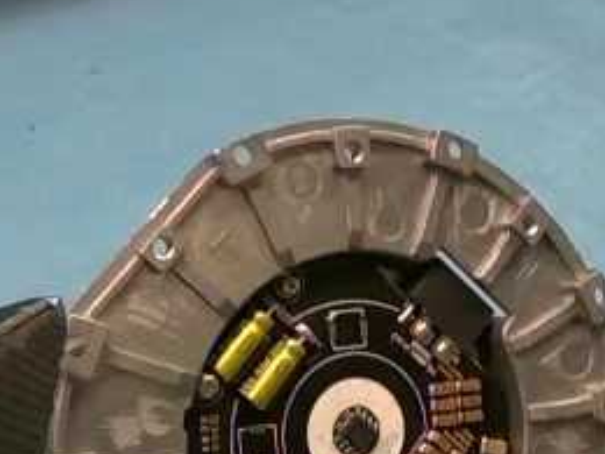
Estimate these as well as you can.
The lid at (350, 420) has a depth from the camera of 5.5 inches.
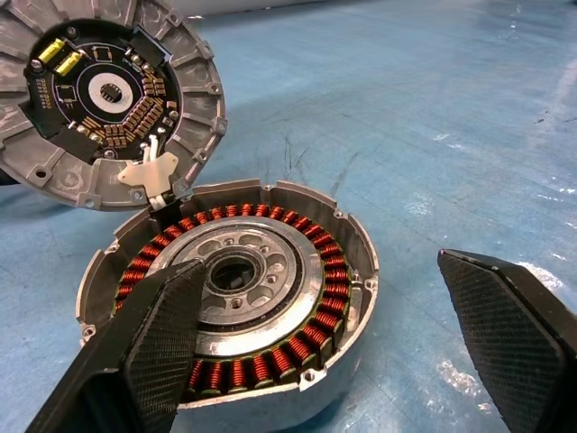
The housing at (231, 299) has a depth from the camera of 4.4 inches.
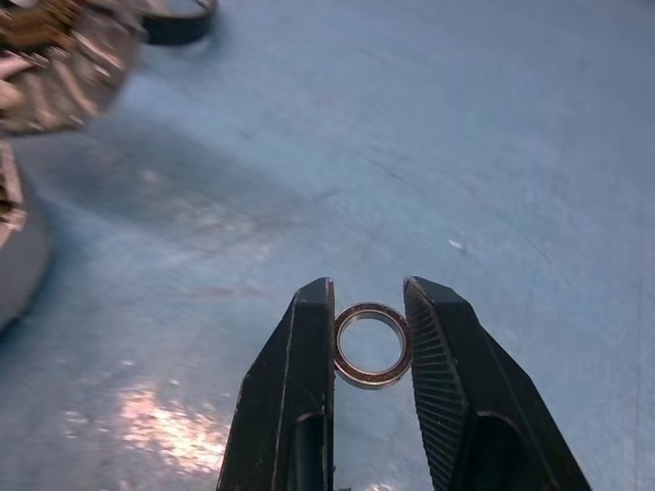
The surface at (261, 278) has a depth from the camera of 6.1 inches.
